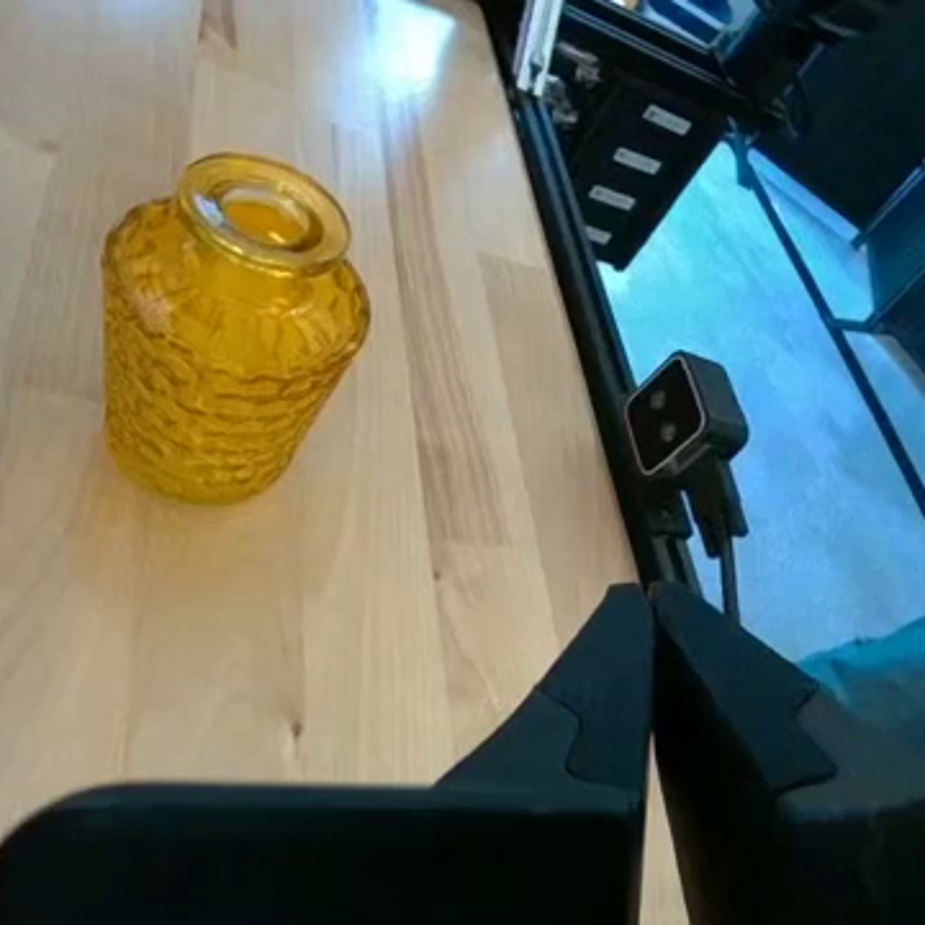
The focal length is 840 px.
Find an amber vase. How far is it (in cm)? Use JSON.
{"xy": [235, 291], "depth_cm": 22.2}
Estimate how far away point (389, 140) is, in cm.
45.5
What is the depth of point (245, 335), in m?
0.225
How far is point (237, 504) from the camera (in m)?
0.279
